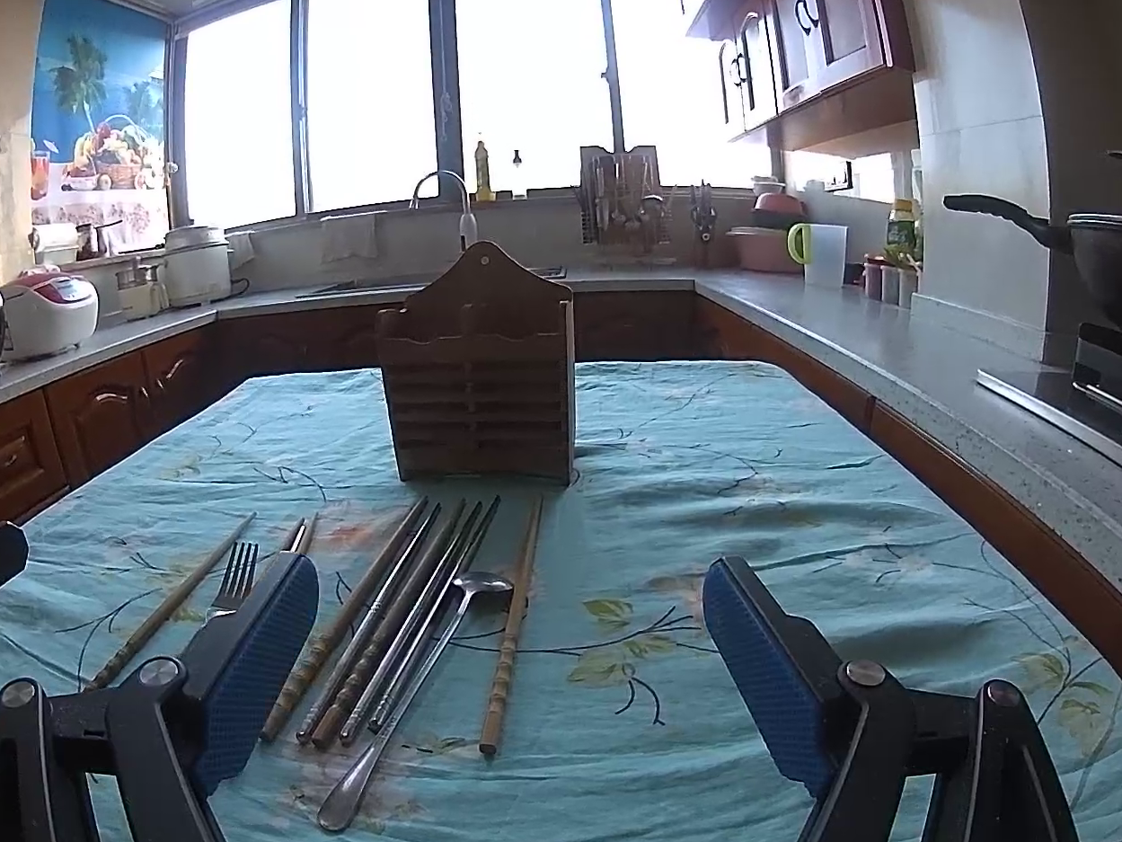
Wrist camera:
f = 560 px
Prompt: Please give distance of the wooden slatted utensil holder at (477, 352) from the teal flowered cloth at (631, 819).
A: 69.7 centimetres
B: 31.9 centimetres
C: 152.6 centimetres
Response: B: 31.9 centimetres

Prompt: Please give distance of the metal spoon at (342, 802) from the sink tap at (467, 218).
A: 179.0 centimetres
B: 126.4 centimetres
Response: A: 179.0 centimetres

Prompt: Can the hand, opened 32 centimetres, get around the wooden slatted utensil holder at (477, 352)?
A: No
B: Yes
Response: B: Yes

Prompt: The metal spoon at (342, 802) and the sink tap at (467, 218): which is further from the camera?
A: the sink tap
B: the metal spoon
Response: A: the sink tap

Prompt: Which is the closer of the two, the wooden slatted utensil holder at (477, 352) or the teal flowered cloth at (631, 819)?
A: the wooden slatted utensil holder
B: the teal flowered cloth
Response: B: the teal flowered cloth

